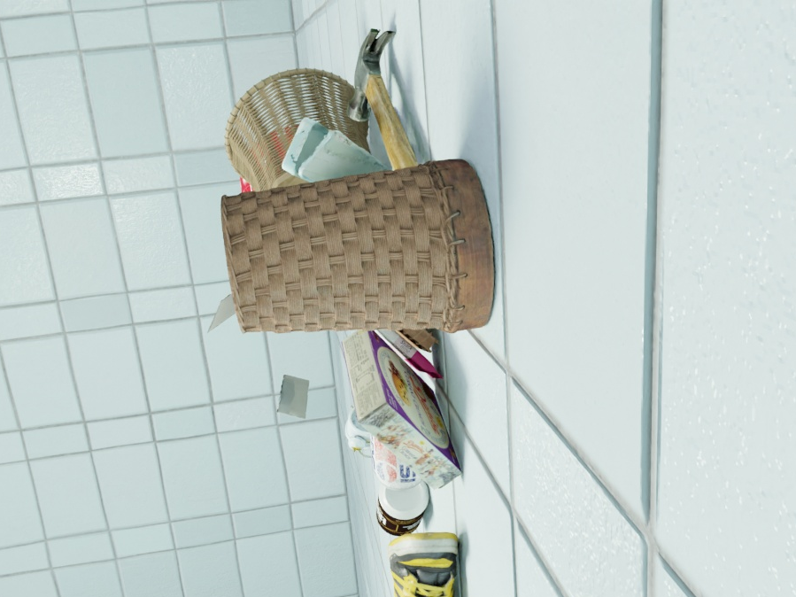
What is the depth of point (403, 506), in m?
1.167
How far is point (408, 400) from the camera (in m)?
0.896
